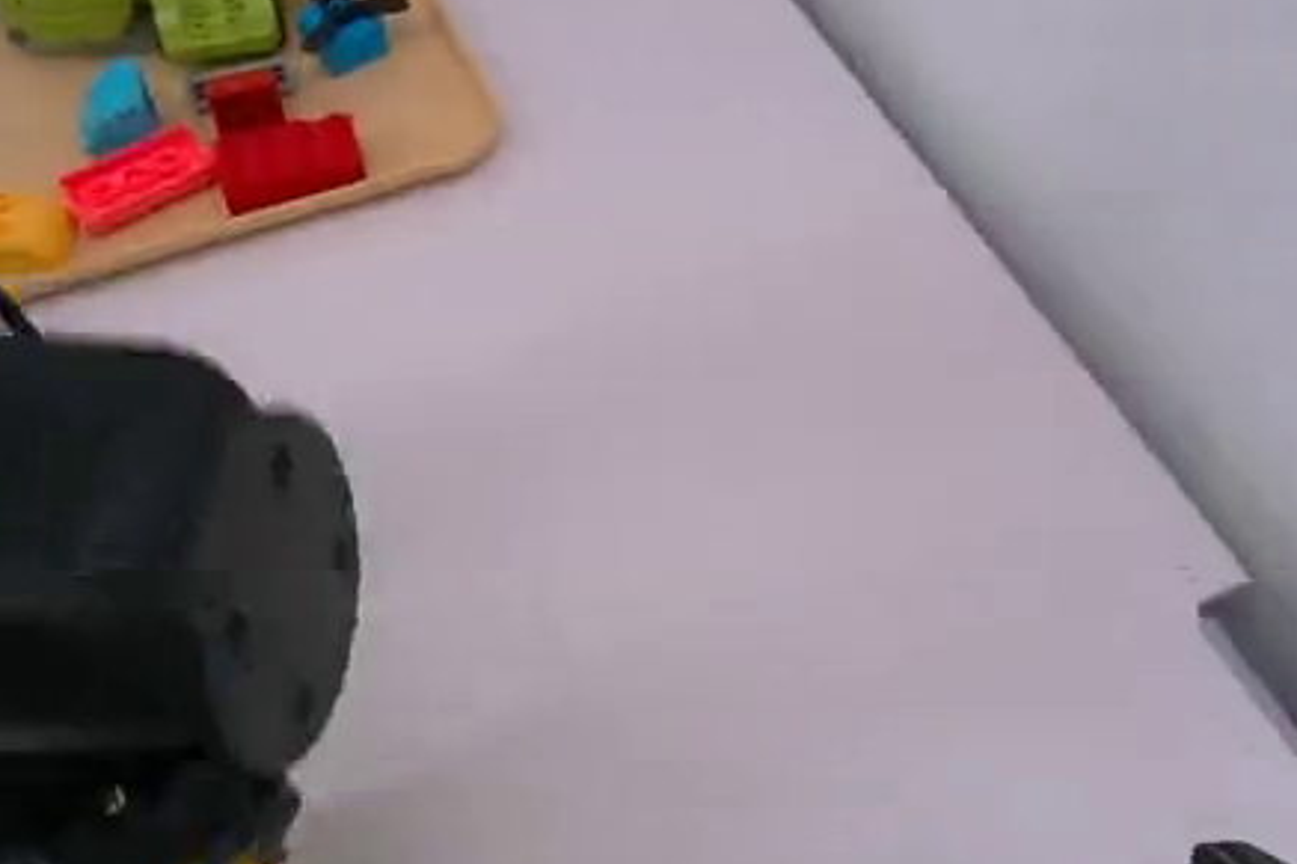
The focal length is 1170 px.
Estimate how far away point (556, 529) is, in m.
0.454
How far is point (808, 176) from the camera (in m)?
0.553
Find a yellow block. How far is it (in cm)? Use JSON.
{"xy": [16, 236], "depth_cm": 49.3}
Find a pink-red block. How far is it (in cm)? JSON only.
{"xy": [149, 176], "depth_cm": 52.1}
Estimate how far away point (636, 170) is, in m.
0.552
